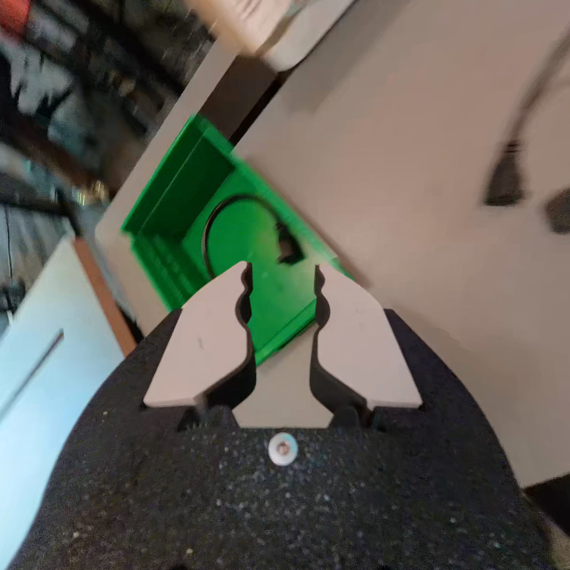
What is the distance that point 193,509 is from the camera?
41mm

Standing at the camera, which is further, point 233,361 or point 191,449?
point 233,361

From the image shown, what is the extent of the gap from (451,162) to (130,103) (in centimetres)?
185.0

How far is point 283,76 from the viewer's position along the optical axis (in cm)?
37.6

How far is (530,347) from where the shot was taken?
0.25 m

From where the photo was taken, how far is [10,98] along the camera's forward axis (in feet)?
4.37

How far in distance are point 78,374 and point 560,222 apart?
2.659ft

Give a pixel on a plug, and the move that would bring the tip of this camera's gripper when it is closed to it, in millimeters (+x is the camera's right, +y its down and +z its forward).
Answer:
(288,246), offset (5, -43, 192)

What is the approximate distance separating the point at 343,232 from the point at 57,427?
2.507 feet

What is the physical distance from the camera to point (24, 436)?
0.62m

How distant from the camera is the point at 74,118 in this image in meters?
1.89

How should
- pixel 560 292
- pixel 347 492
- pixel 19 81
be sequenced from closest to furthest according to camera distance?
1. pixel 347 492
2. pixel 560 292
3. pixel 19 81

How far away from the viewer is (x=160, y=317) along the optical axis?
18.85 inches

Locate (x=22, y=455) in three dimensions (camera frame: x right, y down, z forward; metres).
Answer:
(-0.689, 0.449, 0.628)

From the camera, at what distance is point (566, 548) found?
1.154 ft

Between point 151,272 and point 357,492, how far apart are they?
38.1cm

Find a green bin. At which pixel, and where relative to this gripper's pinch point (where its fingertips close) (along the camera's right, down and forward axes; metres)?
(172,197), offset (-0.177, -0.128, 0.236)

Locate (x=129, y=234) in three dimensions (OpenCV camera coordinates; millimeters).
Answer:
(-251, -81, 386)

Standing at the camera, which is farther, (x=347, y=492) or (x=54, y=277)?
(x=54, y=277)
